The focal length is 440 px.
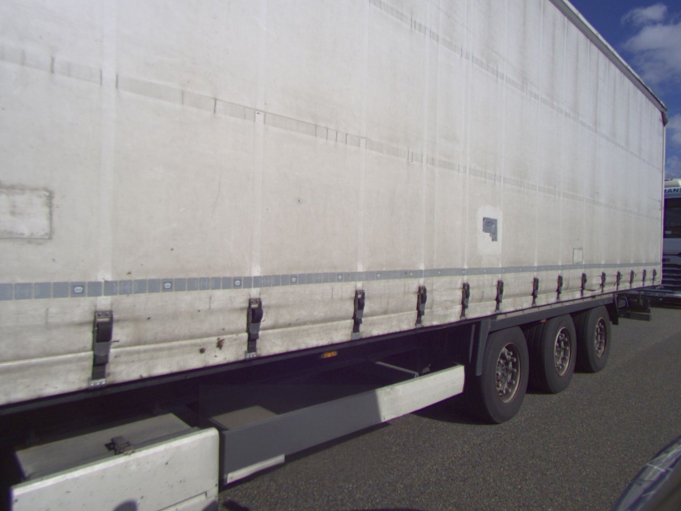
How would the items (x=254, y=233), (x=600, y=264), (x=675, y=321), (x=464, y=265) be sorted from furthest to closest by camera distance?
(x=675, y=321) > (x=600, y=264) > (x=464, y=265) > (x=254, y=233)

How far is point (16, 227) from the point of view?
53.8 inches

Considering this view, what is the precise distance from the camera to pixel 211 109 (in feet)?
5.61

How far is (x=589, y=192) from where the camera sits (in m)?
5.11

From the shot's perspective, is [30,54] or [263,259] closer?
[30,54]

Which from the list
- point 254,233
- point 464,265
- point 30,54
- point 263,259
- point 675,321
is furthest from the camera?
point 675,321

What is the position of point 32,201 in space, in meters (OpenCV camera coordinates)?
(-1.03, -0.17, 1.39)

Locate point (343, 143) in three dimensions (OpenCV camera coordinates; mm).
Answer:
(12, -582, 2365)

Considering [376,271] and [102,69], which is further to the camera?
[376,271]

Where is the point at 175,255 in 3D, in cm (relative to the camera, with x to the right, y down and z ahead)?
(-64, 0, 166)

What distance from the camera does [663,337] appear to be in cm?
818

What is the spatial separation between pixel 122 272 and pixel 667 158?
29.6 feet

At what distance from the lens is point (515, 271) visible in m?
4.07

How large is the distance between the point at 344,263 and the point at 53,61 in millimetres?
1558

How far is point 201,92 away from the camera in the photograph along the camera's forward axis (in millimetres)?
1818

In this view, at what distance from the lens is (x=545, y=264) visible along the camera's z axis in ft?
14.3

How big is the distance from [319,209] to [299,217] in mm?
146

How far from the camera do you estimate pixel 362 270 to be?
105 inches

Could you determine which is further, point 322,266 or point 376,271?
point 376,271

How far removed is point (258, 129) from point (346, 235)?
789mm

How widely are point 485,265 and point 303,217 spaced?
186cm

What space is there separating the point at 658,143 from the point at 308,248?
7.70 meters

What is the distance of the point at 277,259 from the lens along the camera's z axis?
6.55ft
